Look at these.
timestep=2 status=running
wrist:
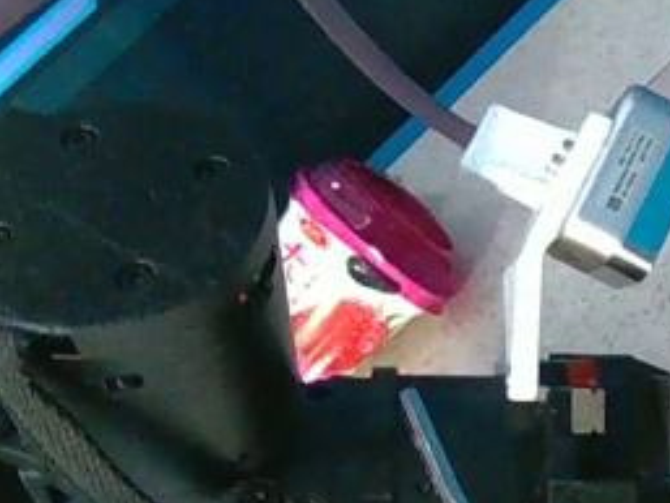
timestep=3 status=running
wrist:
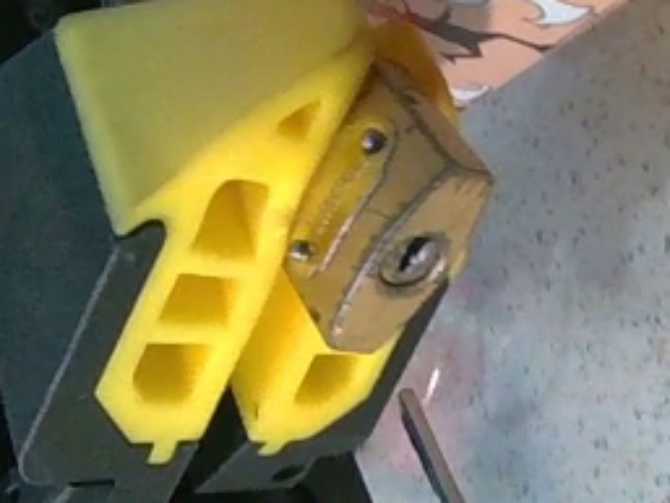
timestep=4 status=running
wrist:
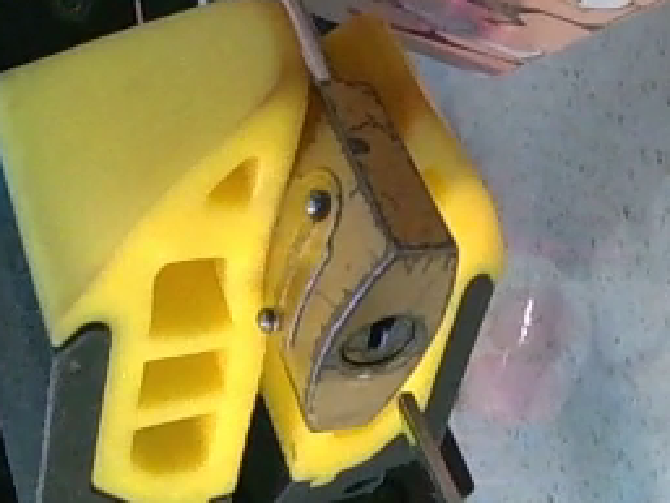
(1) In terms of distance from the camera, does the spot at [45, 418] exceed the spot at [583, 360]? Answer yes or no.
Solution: No
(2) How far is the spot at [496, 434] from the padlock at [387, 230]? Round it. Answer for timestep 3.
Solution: 21cm
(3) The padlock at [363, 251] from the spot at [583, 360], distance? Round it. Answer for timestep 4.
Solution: 25cm
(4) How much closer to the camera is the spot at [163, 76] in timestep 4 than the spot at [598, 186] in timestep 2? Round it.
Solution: 12cm
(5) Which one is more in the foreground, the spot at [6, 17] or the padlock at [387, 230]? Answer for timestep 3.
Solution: The padlock at [387, 230]
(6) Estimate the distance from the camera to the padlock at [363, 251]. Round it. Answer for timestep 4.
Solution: 10cm
